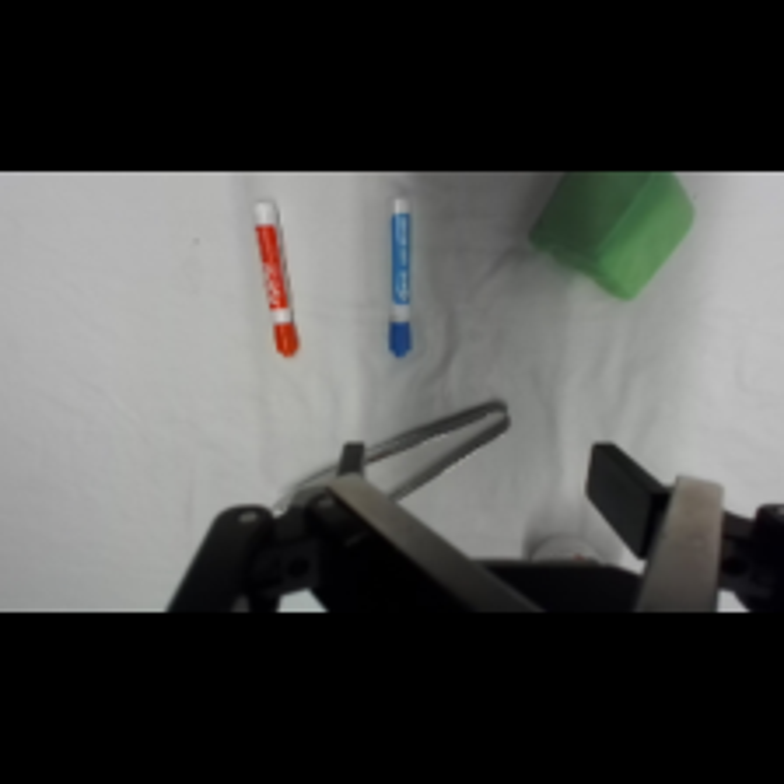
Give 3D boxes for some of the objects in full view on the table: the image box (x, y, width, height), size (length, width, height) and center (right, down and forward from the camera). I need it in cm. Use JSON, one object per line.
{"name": "green block", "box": [532, 172, 161, 129], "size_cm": [9.8, 7.9, 4.5], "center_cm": [16.6, -12.5, 31.9]}

